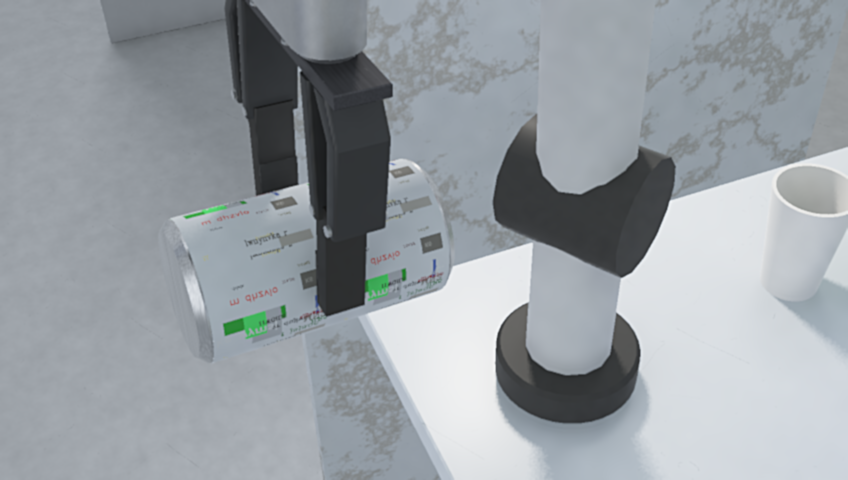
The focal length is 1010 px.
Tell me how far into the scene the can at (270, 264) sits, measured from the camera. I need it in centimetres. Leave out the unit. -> 42.4
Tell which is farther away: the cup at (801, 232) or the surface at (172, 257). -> cup at (801, 232)
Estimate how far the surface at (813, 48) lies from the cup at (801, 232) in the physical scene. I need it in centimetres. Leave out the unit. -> 52.9
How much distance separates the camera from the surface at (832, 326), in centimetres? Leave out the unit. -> 90.2
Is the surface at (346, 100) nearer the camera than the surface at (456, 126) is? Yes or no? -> Yes
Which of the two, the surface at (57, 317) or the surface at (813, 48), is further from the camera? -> surface at (57, 317)
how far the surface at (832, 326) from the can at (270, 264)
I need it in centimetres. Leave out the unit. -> 64.6
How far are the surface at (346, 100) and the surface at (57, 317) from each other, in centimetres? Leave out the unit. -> 194.6
